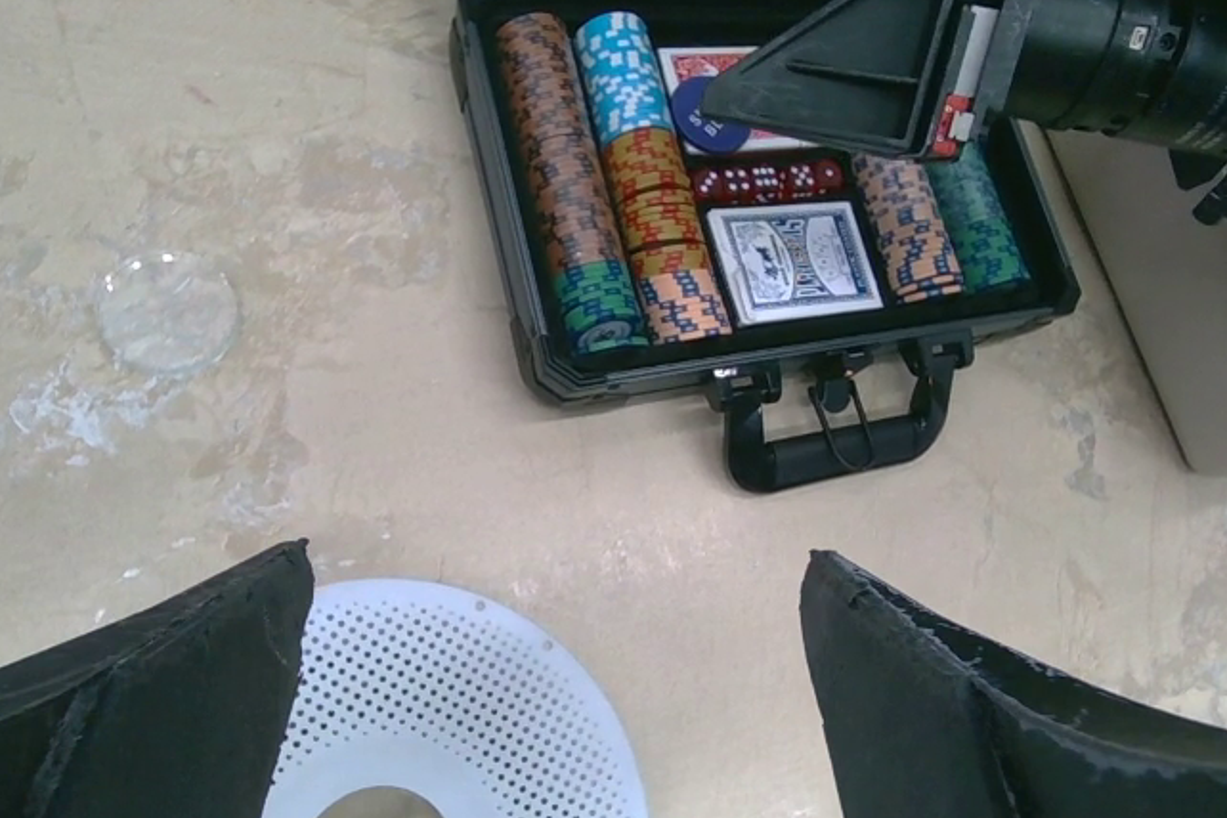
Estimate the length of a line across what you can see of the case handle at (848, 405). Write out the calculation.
Physical span: about 5.8 cm
Endpoints: (840, 363), (862, 471)
Apparent span = sqrt((862 - 840)^2 + (471 - 363)^2) = 110 px
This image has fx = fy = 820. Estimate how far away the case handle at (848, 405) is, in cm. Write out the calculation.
Depth = focal length * physical span / apparent span = 820 * 5.8 / 110 = 43.2 cm
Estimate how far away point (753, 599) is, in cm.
41.3
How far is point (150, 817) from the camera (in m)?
0.09
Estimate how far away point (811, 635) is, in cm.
14.1
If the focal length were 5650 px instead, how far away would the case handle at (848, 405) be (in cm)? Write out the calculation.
Depth = focal length * physical span / apparent span = 5650 * 5.8 / 110 = 297.9 cm
